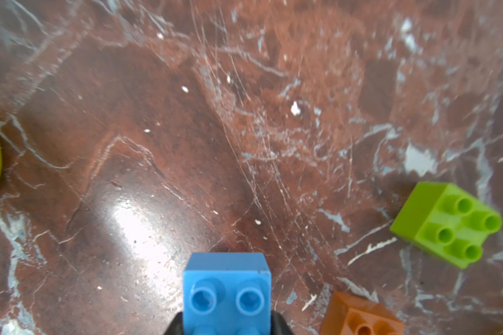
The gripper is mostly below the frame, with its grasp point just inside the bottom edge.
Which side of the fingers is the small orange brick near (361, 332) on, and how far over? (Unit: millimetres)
right by 72
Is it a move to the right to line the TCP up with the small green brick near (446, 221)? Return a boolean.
True
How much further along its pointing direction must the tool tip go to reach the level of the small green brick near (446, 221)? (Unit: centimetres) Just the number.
3.4
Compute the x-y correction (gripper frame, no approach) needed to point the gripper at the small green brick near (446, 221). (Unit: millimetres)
right by 112 and up by 27
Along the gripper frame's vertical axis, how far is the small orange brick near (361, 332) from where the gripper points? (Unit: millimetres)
down by 27
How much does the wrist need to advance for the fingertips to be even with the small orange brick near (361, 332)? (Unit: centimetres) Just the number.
1.4
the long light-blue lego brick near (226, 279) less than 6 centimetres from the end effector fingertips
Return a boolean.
True
